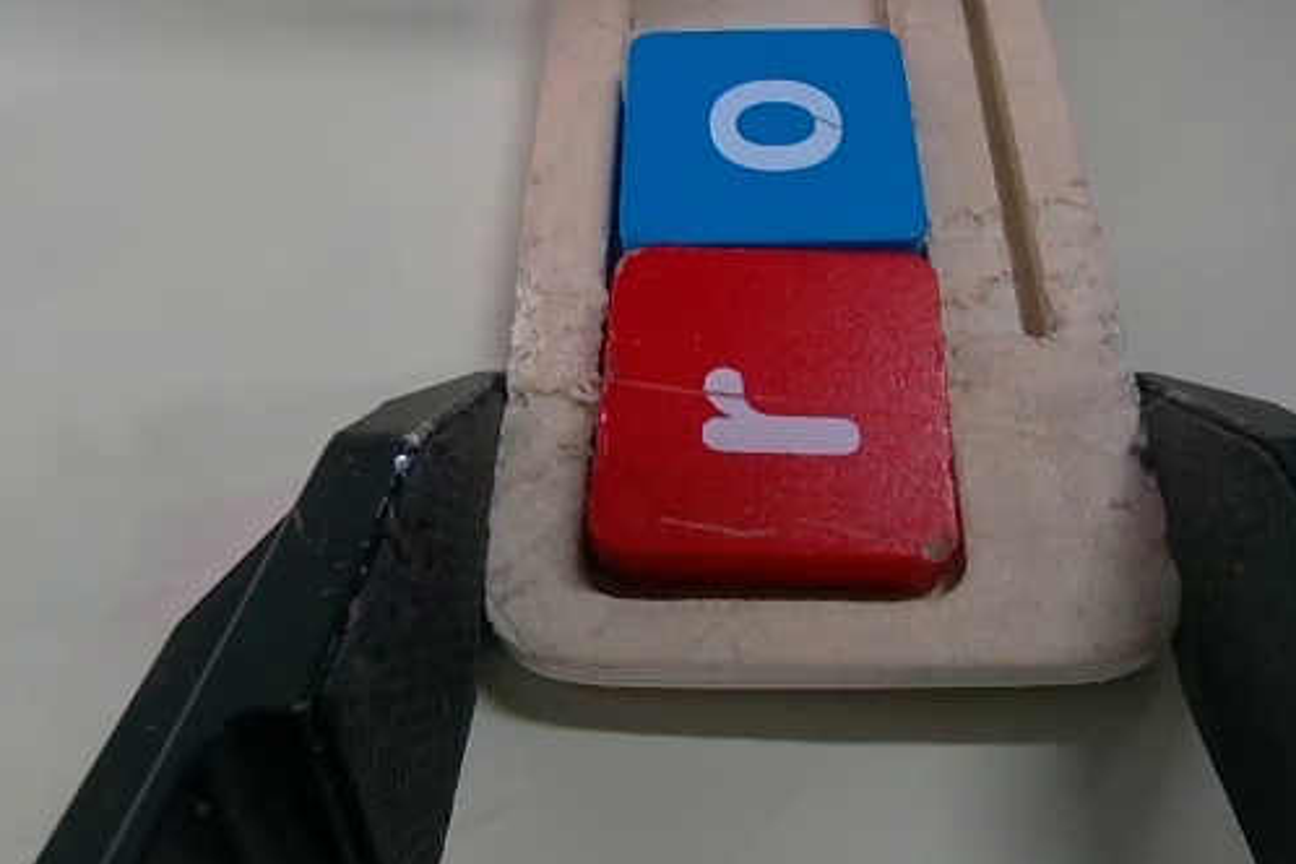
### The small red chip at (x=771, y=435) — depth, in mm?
Roughly 89 mm.

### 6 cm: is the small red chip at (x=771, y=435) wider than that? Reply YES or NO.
NO

